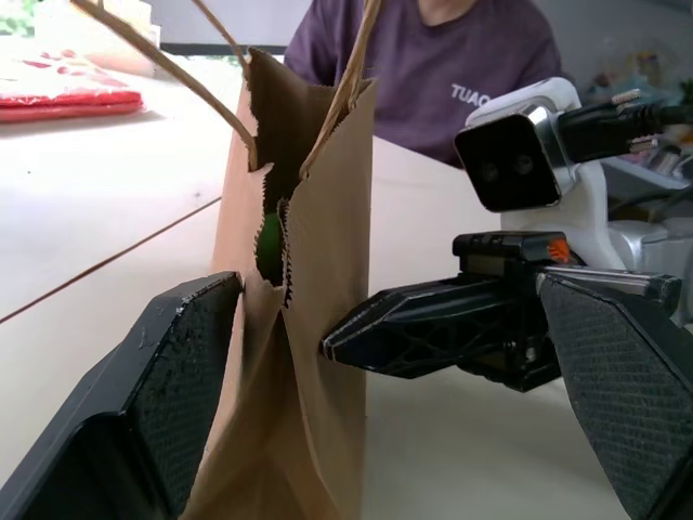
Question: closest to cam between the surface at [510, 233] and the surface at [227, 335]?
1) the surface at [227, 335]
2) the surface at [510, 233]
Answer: 1)

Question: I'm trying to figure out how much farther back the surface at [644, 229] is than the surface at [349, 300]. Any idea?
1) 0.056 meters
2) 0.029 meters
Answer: 1)

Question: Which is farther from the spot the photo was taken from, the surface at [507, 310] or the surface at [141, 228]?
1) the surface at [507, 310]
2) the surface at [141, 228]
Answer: 2)

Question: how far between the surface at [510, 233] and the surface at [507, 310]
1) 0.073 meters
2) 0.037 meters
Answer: 2)

